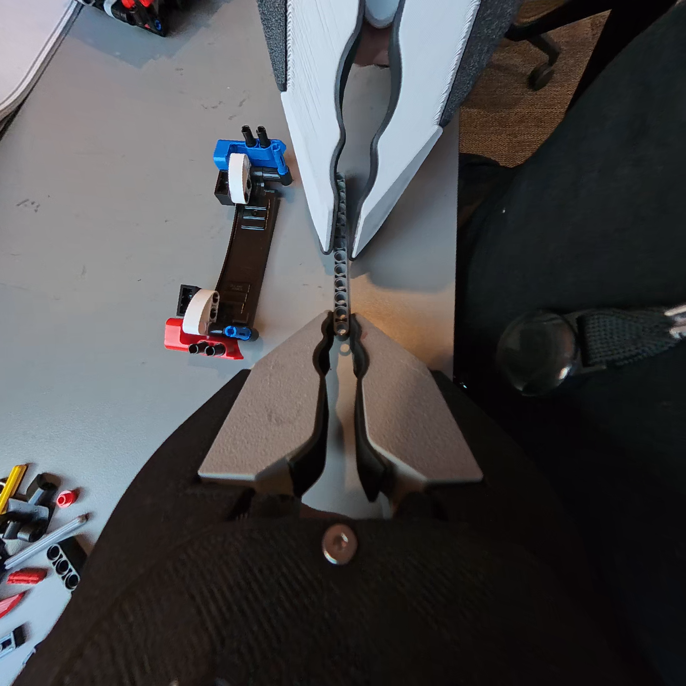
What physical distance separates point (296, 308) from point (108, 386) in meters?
0.111

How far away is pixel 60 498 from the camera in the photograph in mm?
141

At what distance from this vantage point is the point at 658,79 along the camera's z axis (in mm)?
94

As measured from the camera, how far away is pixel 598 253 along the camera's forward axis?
0.308 ft

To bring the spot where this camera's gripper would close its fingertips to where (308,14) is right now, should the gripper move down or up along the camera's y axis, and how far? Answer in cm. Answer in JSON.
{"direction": "up", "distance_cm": 9.7}

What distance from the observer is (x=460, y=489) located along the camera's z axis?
62 millimetres

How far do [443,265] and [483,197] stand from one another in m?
0.057

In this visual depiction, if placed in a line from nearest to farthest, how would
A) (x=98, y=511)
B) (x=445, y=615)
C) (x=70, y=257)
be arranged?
(x=445, y=615) < (x=98, y=511) < (x=70, y=257)

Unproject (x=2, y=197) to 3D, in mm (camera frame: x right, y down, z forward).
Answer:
(-231, -99, 196)

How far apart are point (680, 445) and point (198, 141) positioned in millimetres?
271

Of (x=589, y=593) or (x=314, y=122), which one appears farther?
(x=314, y=122)

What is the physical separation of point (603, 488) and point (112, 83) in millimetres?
363

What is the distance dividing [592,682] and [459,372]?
0.119 meters

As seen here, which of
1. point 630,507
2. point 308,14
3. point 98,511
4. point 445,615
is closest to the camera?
point 445,615

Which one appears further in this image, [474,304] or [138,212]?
[138,212]

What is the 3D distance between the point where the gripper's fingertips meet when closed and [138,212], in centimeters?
15.1

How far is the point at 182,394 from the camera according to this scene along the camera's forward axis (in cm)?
15.4

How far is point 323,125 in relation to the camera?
11.5 cm

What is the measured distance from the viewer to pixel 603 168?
0.101 m

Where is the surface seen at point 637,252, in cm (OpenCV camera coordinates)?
(8.7, -2.7, 8.5)

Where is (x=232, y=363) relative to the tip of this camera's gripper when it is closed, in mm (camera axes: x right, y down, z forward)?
(-60, 26, 3)

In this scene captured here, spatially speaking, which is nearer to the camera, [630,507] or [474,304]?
[630,507]

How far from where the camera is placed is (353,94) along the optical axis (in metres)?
0.192

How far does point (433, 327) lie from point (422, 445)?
9.1cm

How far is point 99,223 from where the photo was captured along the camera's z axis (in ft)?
0.605

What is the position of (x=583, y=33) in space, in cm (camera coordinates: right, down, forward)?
(85.2, -109.7, 101.9)

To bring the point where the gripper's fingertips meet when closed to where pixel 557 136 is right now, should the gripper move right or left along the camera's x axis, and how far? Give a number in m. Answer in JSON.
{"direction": "right", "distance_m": 0.095}
